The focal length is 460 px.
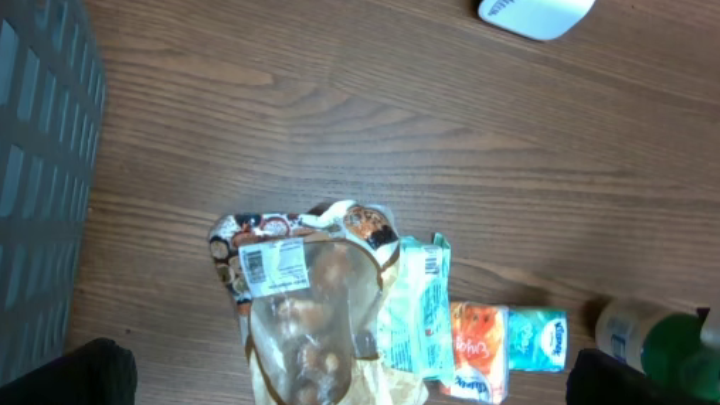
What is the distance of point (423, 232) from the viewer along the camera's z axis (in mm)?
409

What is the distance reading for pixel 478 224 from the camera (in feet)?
1.394

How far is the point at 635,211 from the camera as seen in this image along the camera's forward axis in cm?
47.6

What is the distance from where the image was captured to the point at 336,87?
39.8 centimetres

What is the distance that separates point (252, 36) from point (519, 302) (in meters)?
0.335

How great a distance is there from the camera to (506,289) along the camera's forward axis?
0.428 metres

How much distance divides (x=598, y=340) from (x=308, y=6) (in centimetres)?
40.5

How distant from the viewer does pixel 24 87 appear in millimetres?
171

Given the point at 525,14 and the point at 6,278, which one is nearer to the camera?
the point at 6,278

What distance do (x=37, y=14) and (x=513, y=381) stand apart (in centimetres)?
43.5

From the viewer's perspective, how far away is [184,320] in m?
0.349

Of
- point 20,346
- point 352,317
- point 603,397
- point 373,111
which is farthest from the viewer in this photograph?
point 373,111

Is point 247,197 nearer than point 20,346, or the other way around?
point 20,346

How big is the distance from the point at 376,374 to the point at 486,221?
0.175 m

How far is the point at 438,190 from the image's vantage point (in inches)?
16.40

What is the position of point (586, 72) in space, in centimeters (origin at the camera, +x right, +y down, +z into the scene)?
(23.0, -13.2, 47.2)

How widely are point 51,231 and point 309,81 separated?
22.8cm

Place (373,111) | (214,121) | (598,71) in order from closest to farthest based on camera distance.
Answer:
1. (214,121)
2. (373,111)
3. (598,71)

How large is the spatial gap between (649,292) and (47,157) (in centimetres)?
52.6

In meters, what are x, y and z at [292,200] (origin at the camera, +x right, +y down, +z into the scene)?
(-0.056, -0.002, 0.379)

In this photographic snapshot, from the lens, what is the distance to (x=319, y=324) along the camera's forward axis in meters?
0.339

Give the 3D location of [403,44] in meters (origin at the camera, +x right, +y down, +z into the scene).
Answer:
(0.039, -0.143, 0.418)

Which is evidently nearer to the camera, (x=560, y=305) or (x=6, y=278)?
(x=6, y=278)
